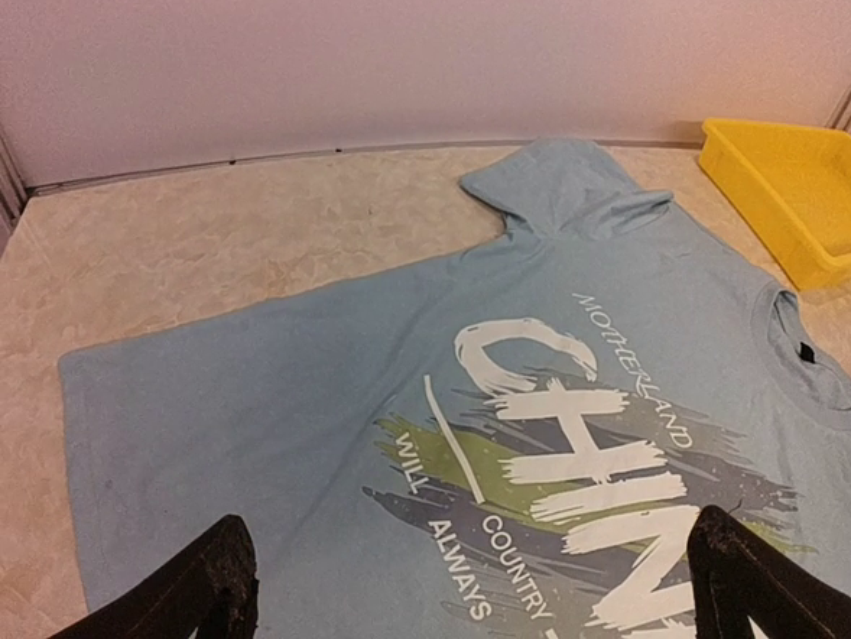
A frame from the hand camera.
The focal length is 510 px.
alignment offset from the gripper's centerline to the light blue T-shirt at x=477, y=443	0.9cm to the right, 14.4cm down
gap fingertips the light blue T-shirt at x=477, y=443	23.7cm
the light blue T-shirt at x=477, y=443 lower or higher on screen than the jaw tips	higher
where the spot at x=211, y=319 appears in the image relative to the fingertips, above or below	above
